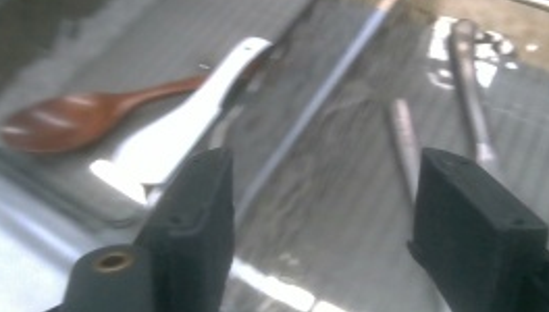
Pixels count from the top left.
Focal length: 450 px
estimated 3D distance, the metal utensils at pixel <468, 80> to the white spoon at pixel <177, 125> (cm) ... 17.9
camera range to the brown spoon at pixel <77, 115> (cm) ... 26.1
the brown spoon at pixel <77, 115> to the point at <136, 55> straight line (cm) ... 7.1
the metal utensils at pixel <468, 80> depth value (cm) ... 27.8
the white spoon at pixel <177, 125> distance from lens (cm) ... 25.6
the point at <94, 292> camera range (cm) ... 6.1
